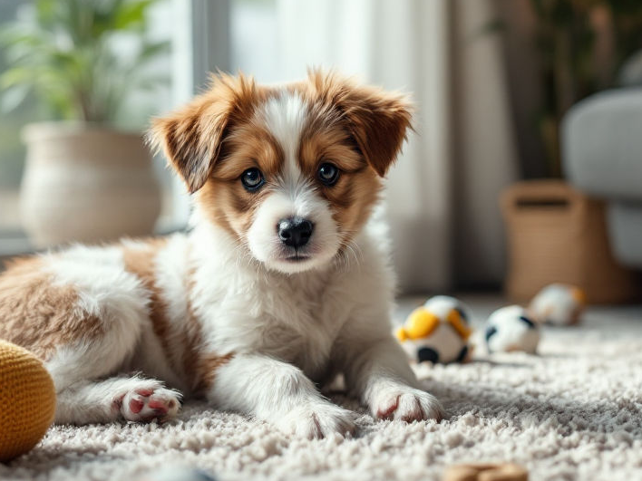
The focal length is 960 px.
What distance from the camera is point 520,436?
4.81 ft

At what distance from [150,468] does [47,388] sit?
223mm

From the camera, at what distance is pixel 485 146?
4377 millimetres

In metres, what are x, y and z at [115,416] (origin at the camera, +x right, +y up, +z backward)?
(-0.36, -0.31, -1.68)

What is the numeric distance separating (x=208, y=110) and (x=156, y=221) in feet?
6.34

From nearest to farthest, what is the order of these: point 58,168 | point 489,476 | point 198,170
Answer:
1. point 489,476
2. point 198,170
3. point 58,168

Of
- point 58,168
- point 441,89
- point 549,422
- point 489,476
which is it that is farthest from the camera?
point 441,89

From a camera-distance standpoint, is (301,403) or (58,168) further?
(58,168)

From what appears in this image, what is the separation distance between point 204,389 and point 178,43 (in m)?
2.73

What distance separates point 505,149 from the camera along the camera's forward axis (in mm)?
4399

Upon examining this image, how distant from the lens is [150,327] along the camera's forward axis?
192 cm

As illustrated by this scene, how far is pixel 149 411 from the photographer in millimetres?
1669

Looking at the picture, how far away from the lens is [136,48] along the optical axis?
4292 mm

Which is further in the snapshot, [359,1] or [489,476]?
[359,1]

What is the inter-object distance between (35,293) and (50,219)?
1.78m

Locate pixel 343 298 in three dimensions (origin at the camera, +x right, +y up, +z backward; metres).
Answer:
(0.04, -0.11, -1.88)

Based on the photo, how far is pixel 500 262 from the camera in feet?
14.7

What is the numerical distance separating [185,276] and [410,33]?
8.11 feet

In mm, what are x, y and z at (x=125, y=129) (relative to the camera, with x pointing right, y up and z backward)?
(-800, 457, -3989)

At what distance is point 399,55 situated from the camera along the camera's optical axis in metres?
4.14

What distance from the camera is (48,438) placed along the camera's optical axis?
157cm

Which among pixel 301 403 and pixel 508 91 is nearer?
pixel 301 403

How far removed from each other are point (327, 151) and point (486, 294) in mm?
2579
